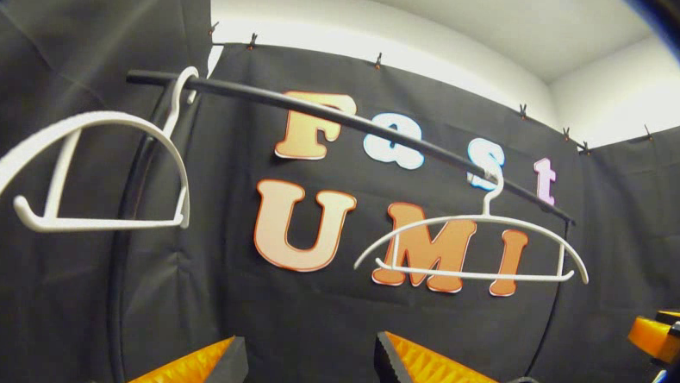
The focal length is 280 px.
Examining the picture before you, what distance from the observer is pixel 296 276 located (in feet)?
2.944

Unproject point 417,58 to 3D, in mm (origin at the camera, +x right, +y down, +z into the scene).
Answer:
(536, -1014, 1602)

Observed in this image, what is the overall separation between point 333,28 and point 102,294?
1.913 metres

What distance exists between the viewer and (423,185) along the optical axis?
3.211 ft

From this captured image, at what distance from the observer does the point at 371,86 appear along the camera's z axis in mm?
1075

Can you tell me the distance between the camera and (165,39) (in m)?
0.538

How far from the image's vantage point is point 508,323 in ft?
2.911

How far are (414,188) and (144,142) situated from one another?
0.886 m

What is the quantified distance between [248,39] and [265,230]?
104.4 cm

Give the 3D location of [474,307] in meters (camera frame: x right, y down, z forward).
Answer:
(0.543, 0.496, 0.902)

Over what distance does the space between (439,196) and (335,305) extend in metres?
0.583

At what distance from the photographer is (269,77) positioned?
1047 millimetres

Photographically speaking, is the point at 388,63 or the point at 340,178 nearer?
the point at 340,178

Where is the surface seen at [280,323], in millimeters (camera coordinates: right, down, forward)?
(-203, 532, 858)

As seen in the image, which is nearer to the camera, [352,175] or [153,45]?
[153,45]

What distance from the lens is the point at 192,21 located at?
0.666 m

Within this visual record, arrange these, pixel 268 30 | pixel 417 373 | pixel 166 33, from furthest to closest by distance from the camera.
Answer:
pixel 268 30
pixel 166 33
pixel 417 373

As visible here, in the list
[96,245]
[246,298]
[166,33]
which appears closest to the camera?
[96,245]

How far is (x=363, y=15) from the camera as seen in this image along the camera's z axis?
1605 mm

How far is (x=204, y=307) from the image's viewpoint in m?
0.827

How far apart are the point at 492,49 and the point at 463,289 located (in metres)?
2.285

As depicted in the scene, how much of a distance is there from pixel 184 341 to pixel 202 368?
3.075 ft

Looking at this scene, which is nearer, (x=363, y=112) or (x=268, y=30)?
(x=363, y=112)
